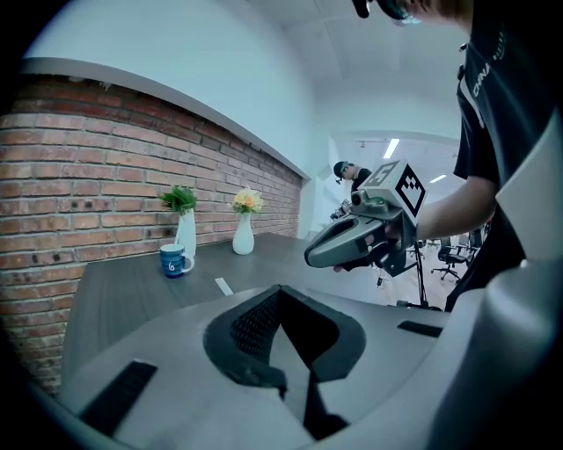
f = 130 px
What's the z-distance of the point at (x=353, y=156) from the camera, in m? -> 3.816 m
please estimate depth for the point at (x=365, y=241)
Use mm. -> 140 mm
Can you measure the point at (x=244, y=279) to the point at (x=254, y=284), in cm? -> 4.2 cm
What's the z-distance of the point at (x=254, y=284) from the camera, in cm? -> 38.7 cm
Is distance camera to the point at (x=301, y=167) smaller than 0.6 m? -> no
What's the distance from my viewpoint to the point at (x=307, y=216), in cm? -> 179.7 cm
